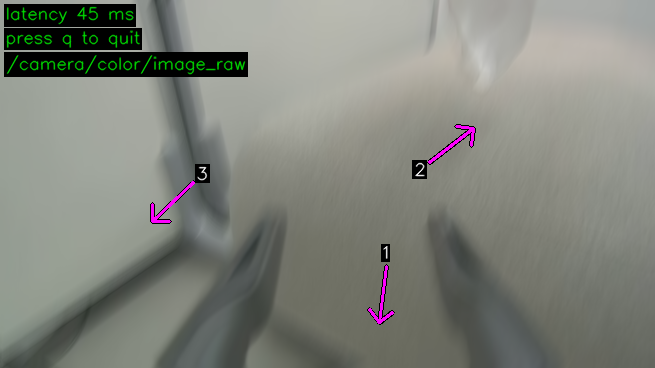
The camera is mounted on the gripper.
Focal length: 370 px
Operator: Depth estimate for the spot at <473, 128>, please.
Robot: 33.5 centimetres.
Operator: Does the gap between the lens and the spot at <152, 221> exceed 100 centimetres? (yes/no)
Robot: No.
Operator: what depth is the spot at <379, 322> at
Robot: 34.9 centimetres.
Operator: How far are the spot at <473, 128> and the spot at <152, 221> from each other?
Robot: 54.2 centimetres.
